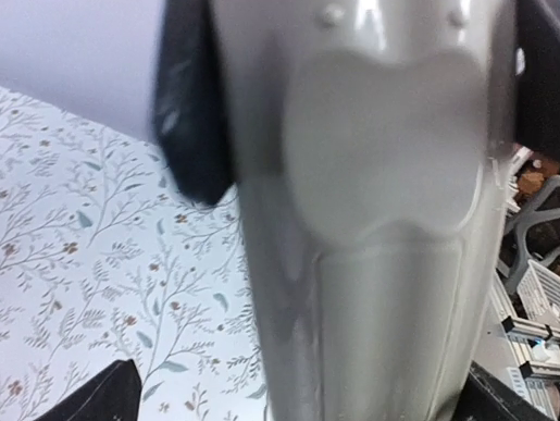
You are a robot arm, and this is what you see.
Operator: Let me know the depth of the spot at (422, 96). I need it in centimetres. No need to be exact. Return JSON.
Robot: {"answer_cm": 5}
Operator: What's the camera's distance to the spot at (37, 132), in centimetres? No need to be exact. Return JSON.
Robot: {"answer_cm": 49}
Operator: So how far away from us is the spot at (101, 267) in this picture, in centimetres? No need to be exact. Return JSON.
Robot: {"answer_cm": 39}
